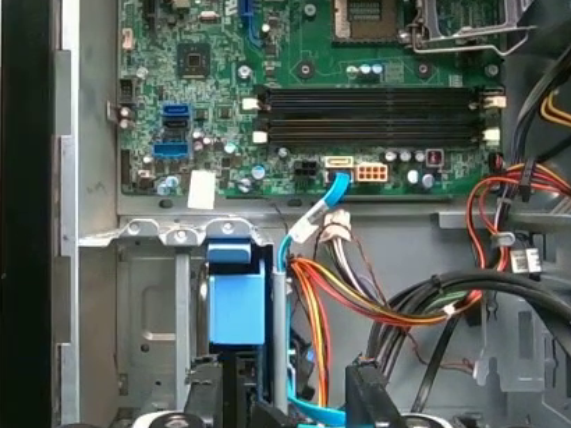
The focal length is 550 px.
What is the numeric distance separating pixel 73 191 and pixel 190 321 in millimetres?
68

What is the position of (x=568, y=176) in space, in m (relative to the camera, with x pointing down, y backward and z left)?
(-0.025, -0.376, -0.186)

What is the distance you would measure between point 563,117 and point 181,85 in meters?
0.23

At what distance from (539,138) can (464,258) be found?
93 millimetres

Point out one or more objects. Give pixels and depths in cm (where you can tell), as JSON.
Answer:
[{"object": "blue ribbon cable", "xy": [301, 234]}, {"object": "disk", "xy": [234, 312], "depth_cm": 21.4}]

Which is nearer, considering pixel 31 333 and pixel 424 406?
pixel 31 333

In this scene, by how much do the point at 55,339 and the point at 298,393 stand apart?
0.18 m

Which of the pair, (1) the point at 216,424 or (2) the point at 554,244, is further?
(2) the point at 554,244

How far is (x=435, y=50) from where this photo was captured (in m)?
0.35

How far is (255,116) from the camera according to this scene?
13.87 inches

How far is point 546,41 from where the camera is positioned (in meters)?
0.34

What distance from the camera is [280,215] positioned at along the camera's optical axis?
14.39 inches

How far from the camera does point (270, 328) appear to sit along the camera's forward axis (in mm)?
226

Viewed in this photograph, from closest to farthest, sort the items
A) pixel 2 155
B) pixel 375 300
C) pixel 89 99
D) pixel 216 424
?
1. pixel 216 424
2. pixel 2 155
3. pixel 89 99
4. pixel 375 300

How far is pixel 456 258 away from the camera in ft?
1.23

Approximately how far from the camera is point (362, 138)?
35.2cm

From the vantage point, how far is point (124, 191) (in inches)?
13.77

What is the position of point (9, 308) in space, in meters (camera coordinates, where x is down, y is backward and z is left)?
(0.034, -0.192, 0.099)
